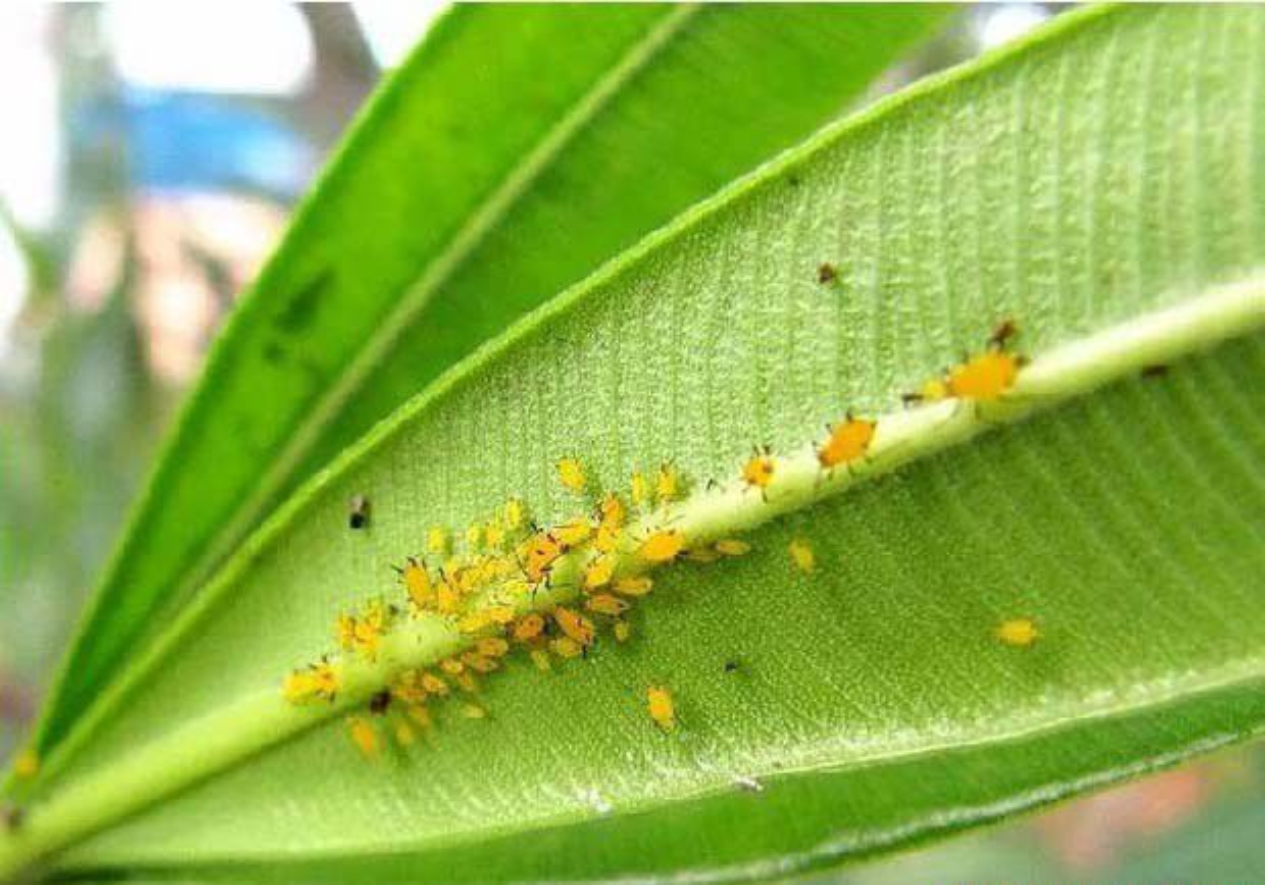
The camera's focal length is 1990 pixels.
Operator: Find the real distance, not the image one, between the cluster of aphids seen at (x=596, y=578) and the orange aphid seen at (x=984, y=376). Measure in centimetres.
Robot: 1.4 cm
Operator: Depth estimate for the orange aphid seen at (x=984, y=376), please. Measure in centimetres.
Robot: Depth: 5.3 cm.
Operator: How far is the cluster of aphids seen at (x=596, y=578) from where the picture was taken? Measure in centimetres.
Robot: Roughly 6.0 cm from the viewpoint.
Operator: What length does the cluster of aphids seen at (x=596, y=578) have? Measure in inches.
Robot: Best guess, 1.0 in.
